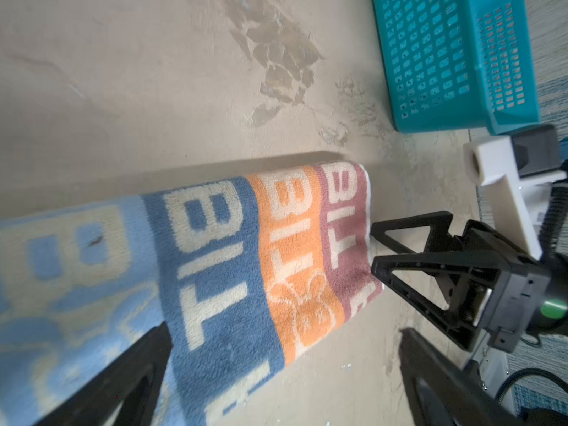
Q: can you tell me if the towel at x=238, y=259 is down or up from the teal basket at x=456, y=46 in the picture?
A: Down
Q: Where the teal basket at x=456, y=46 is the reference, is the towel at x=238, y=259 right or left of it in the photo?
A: Left
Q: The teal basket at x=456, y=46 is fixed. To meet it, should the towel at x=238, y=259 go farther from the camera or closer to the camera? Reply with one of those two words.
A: Farther
